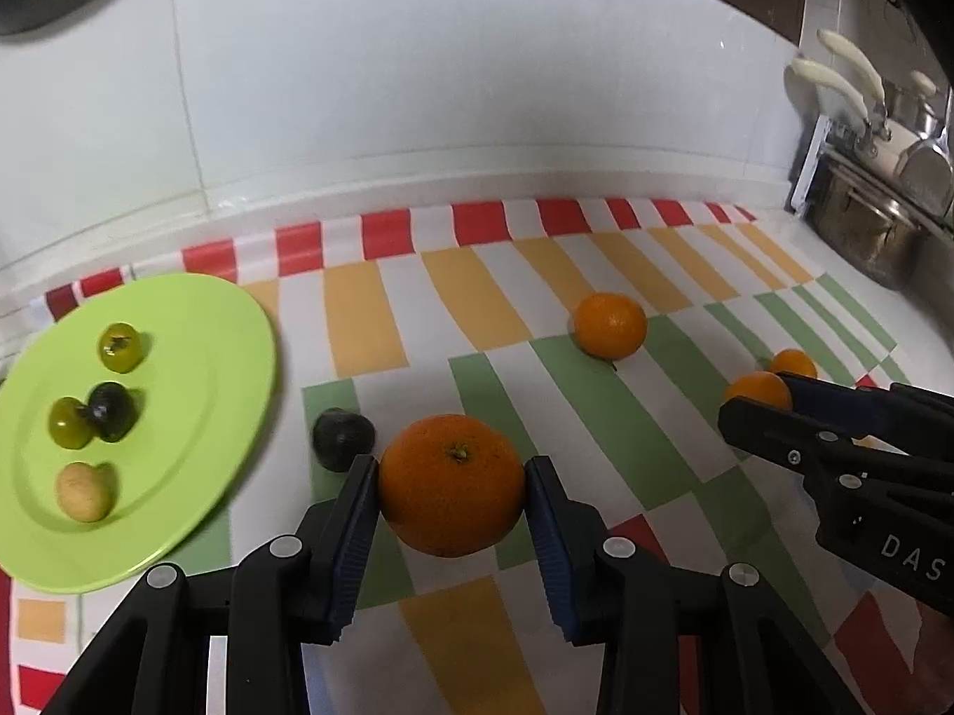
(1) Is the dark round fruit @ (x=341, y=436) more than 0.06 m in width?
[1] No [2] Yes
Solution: [1]
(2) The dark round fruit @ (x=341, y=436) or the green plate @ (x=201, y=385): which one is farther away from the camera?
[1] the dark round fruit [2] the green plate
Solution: [2]
